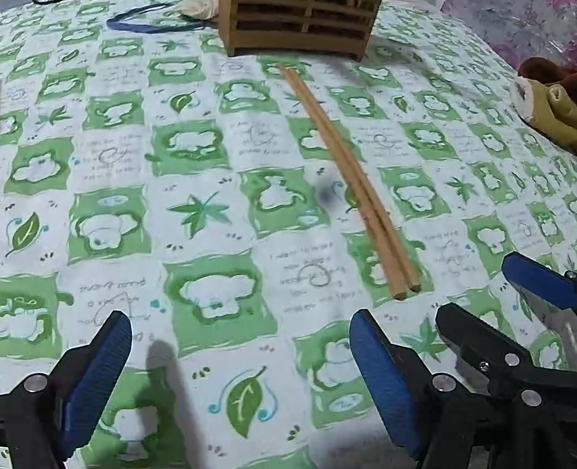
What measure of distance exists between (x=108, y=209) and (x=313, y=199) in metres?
0.11

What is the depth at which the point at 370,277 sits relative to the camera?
16.9 cm

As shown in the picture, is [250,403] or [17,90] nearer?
[250,403]

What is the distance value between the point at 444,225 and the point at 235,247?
5.27 inches

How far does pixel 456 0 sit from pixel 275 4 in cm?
69.0

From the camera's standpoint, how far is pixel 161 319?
134 mm

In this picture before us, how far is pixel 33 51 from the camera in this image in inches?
8.92

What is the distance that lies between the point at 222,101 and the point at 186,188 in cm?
8.4

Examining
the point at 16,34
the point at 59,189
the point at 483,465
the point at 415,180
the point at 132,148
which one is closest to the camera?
the point at 483,465

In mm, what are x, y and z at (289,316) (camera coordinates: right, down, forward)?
(1, 37, 148)

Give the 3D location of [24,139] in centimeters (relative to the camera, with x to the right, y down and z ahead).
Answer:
(-17.5, -6.5, 16.7)

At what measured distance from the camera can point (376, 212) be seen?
19.0 centimetres

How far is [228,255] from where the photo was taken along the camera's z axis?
158 mm

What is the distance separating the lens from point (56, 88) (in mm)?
201

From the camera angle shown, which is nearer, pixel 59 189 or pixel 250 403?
pixel 250 403

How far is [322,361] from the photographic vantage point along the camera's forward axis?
140 millimetres

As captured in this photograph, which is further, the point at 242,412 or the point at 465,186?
the point at 465,186

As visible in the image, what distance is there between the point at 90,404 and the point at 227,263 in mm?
94

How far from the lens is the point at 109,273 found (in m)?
0.14

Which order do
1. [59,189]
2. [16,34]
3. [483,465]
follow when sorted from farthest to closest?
[16,34] → [59,189] → [483,465]

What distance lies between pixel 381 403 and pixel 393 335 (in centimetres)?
6.9

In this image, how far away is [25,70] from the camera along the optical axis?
0.21m

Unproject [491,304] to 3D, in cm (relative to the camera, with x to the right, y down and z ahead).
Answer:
(12.6, 4.2, 17.6)
